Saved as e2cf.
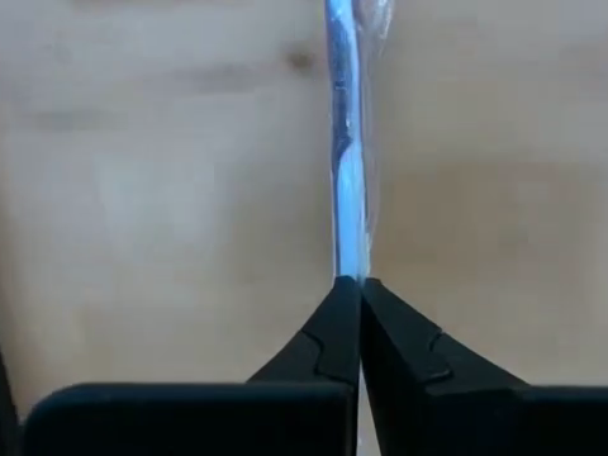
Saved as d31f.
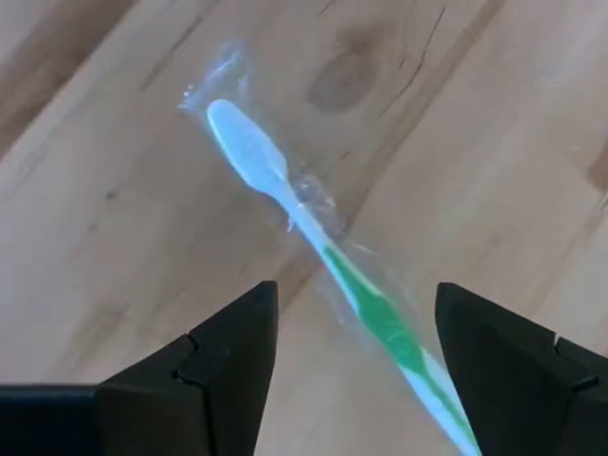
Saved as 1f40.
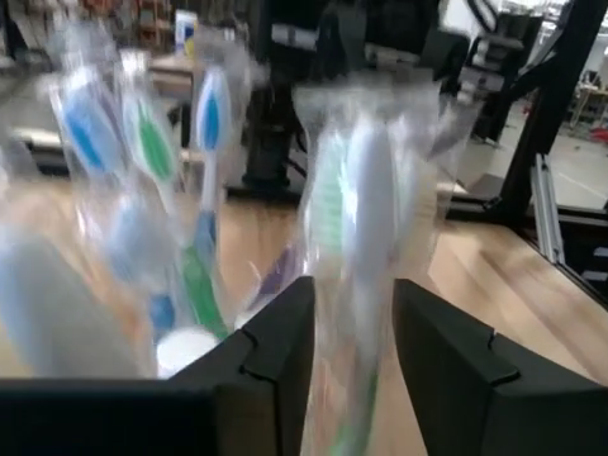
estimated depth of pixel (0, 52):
4.502 m
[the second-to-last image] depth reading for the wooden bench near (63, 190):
0.130 m
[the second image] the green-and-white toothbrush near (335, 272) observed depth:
0.147 m
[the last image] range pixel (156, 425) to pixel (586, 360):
0.399 m
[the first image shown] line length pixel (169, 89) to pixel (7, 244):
0.074 m
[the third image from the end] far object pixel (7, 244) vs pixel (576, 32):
pixel (7, 244)
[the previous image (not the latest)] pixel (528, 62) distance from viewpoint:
0.158 m
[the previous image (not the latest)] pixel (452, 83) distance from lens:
0.153 m
